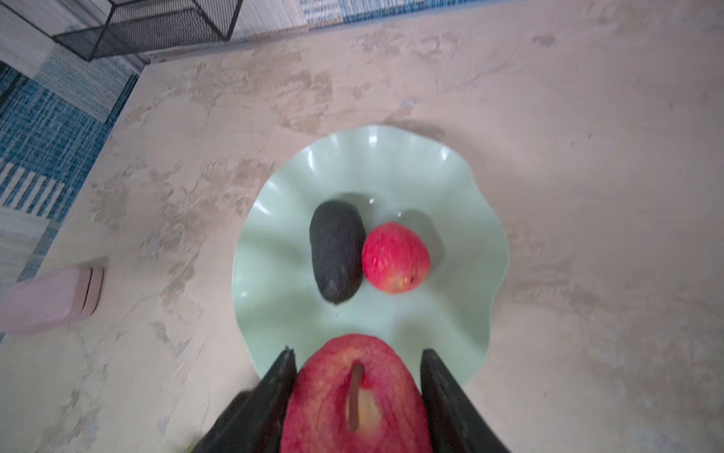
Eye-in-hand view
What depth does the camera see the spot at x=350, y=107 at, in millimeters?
~342 mm.
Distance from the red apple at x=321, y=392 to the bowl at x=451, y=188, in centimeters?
~17.8 cm.
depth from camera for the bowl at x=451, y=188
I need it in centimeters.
~21.2 cm.
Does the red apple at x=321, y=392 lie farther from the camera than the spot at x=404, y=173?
No.
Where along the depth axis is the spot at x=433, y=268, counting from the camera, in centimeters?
~23.6 cm.
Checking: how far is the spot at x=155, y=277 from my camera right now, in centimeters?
~34.8 cm.
